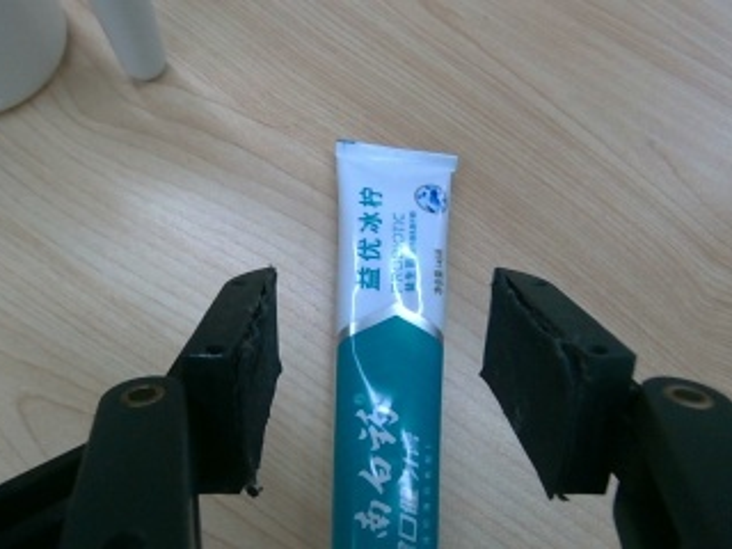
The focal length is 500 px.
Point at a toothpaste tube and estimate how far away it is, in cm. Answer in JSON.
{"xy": [394, 179], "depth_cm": 18.0}
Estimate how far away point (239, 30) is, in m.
0.21
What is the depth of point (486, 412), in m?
0.17
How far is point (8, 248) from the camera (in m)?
0.17
